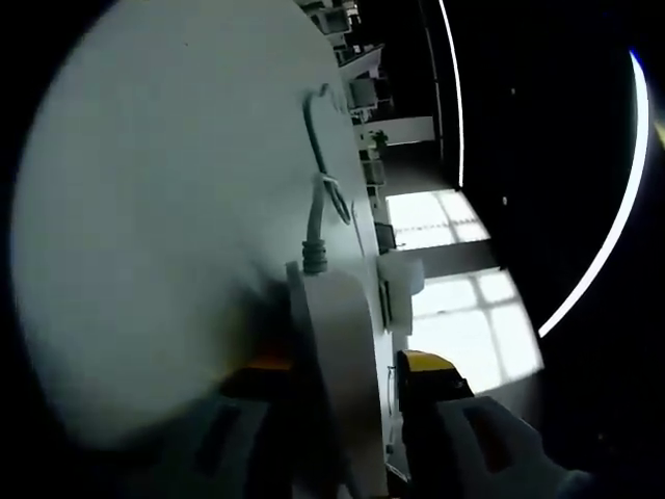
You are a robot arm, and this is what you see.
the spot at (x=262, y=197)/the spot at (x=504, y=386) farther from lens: the spot at (x=504, y=386)
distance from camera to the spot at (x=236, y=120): 8.5 cm
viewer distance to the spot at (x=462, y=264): 288.9 cm
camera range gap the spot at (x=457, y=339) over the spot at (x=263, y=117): 211.1 cm
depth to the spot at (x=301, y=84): 19.2 cm
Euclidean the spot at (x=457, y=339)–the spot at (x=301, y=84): 276.2 cm
